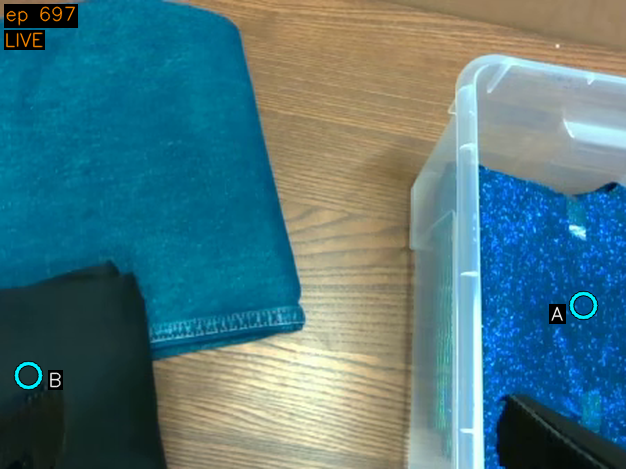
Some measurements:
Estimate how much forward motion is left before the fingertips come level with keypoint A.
213 millimetres in the pointing direction.
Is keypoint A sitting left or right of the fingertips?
Should be right.
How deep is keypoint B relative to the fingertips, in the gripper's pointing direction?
About 131 millimetres, forward only.
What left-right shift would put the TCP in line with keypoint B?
145 millimetres to the left, more or less.
